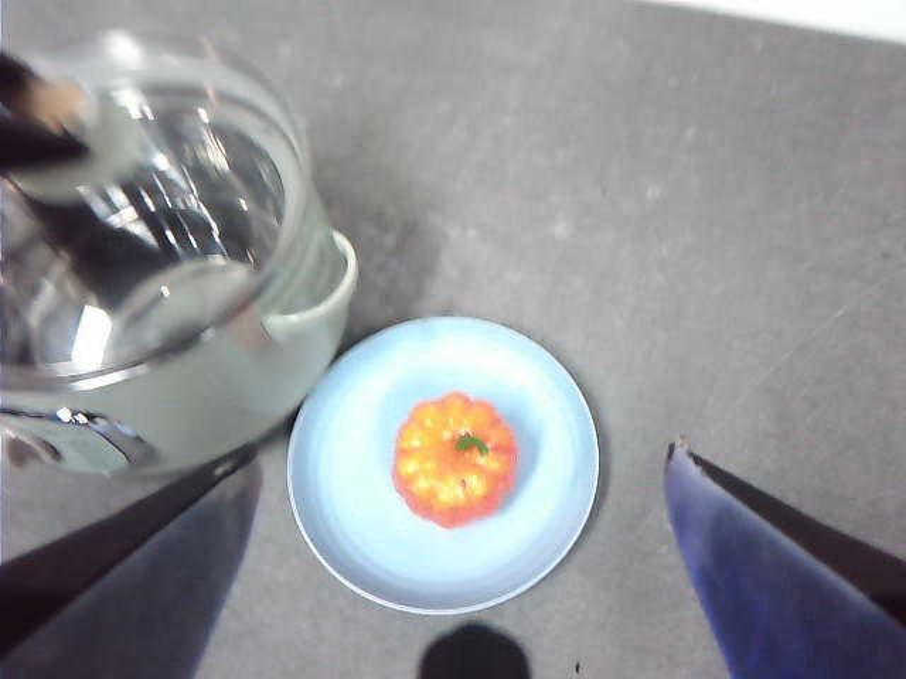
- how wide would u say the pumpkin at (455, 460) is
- About 3.0 inches across.
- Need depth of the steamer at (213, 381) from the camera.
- 13.9 inches or so.
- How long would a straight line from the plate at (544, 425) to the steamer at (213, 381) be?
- I'd say 8.4 inches.
